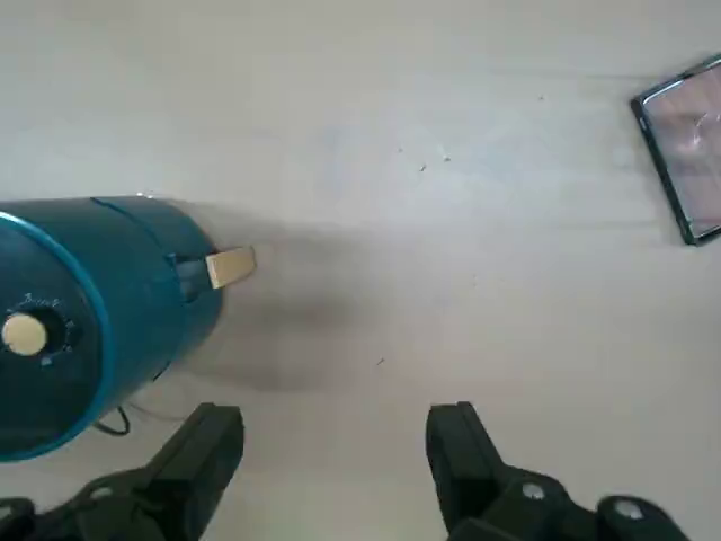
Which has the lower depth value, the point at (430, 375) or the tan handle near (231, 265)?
the tan handle near (231, 265)
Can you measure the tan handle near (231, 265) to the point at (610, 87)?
around 0.51 metres
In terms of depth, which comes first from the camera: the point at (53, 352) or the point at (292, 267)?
the point at (53, 352)
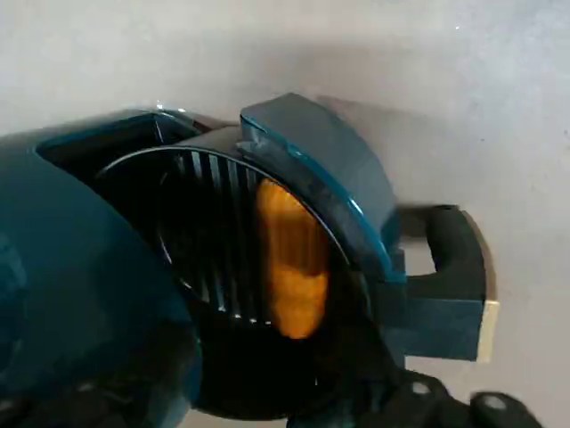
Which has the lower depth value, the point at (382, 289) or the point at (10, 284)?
the point at (10, 284)
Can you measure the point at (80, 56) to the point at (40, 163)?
around 0.18 metres
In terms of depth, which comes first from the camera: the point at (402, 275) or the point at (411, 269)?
the point at (402, 275)
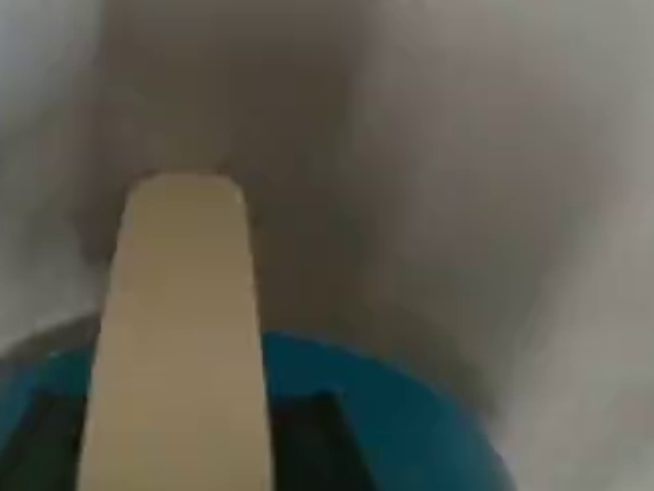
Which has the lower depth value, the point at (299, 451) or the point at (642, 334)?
the point at (299, 451)
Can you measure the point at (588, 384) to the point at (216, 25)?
around 0.20 metres
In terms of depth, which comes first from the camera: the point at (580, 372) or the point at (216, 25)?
the point at (216, 25)
